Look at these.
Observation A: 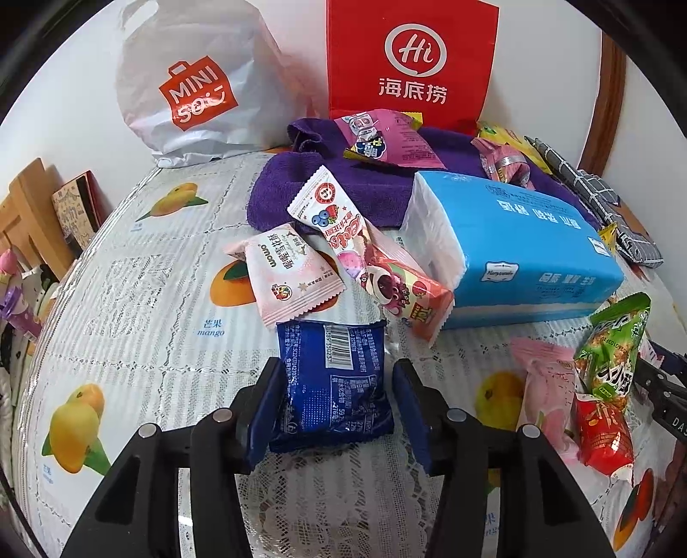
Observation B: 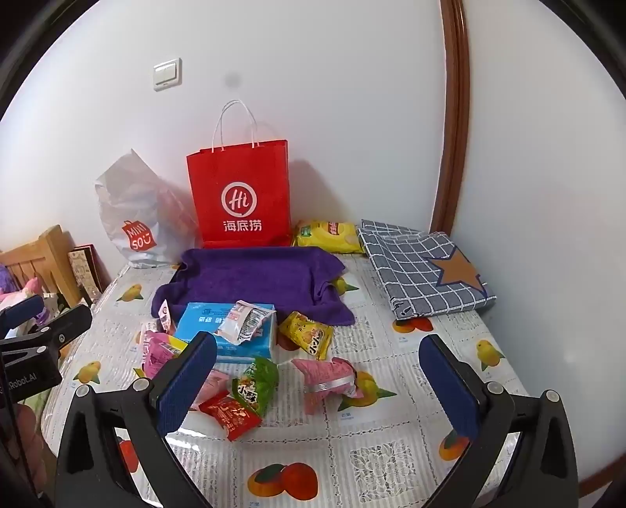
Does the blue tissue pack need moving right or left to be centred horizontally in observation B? Right.
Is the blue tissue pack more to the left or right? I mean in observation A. Right.
